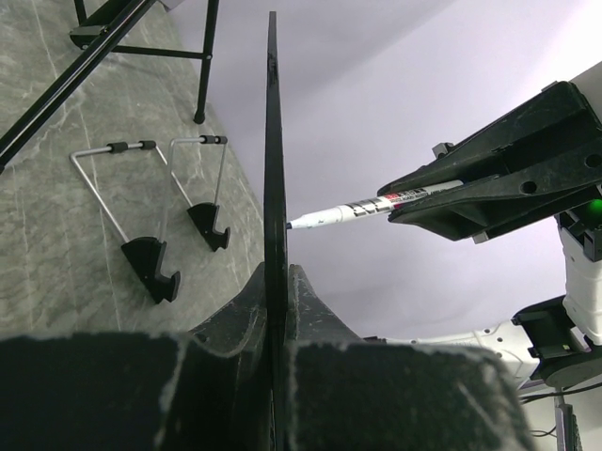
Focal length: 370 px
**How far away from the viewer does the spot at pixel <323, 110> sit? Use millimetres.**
About 751 millimetres.

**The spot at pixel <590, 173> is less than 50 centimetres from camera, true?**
Yes

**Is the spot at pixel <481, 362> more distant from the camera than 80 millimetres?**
No

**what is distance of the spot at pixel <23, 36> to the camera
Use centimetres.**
36.7 centimetres or so.

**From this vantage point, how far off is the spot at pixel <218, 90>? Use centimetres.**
Looks like 78.7 centimetres.

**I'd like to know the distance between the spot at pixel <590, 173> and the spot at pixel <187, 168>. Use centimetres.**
49.3 centimetres or so.

